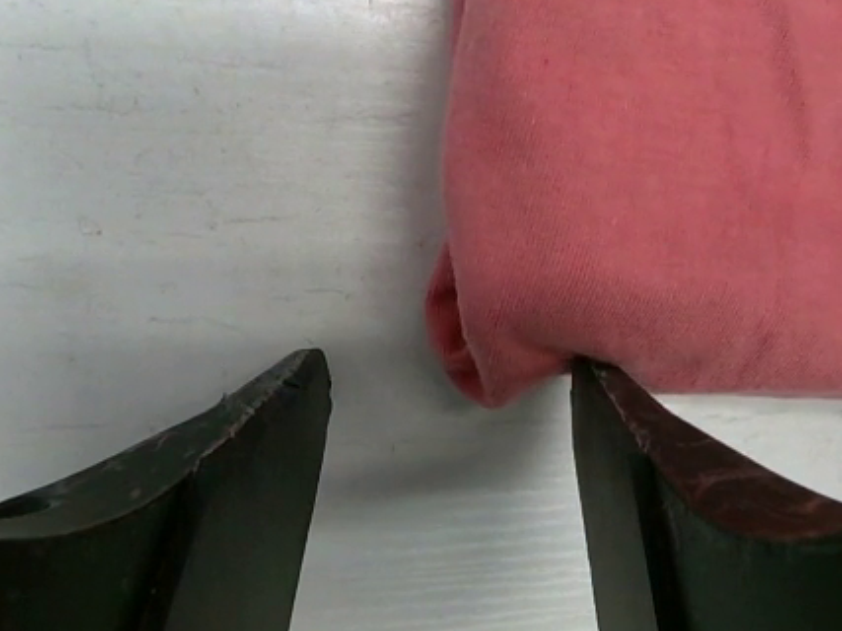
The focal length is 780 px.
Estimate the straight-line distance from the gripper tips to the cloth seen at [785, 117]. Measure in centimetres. 7.8 centimeters
